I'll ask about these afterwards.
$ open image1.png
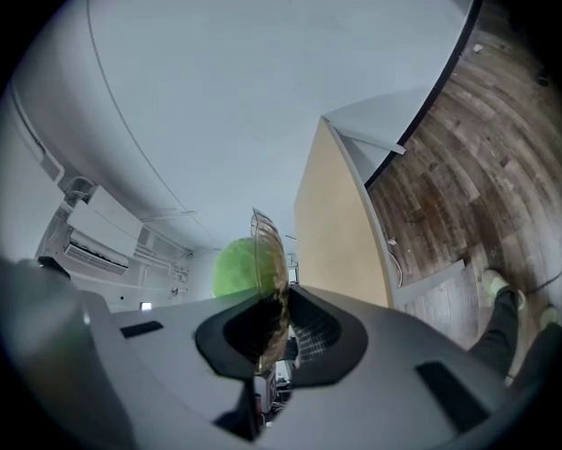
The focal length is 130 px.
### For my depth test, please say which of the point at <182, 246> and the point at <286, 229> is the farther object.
The point at <182, 246> lies farther out.

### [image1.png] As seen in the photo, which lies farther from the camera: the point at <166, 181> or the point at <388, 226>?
The point at <166, 181>.

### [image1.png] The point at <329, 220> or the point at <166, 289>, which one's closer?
Looks like the point at <329, 220>.

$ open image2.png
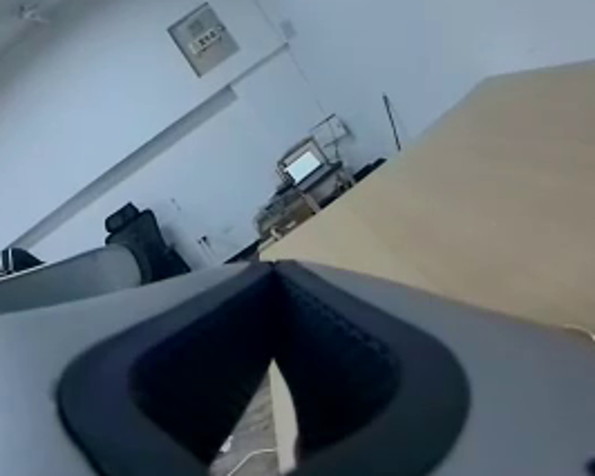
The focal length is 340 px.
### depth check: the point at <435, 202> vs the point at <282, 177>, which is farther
Probably the point at <282, 177>.

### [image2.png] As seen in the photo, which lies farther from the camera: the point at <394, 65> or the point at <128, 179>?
The point at <128, 179> sits farther back.

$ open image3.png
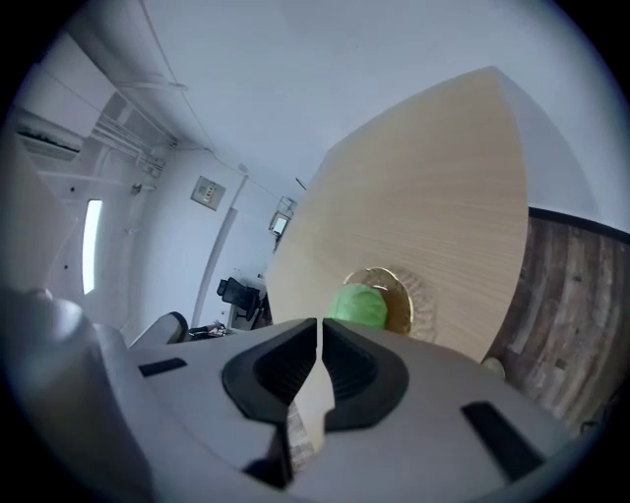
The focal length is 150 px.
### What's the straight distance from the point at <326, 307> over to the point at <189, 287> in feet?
roughly 12.4 ft

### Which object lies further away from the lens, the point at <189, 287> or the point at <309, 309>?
The point at <189, 287> sits farther back.

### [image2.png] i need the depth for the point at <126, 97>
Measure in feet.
The camera is 9.4 ft from the point at <126, 97>.

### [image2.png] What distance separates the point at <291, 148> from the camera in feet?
10.4 ft or so.

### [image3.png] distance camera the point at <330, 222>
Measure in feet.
Estimated at 1.5 ft.

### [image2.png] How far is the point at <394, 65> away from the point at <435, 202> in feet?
About 4.0 ft, straight-line.

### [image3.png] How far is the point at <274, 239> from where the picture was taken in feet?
10.7 ft, roughly.

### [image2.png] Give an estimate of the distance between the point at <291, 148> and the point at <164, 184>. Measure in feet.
That's roughly 4.4 ft.

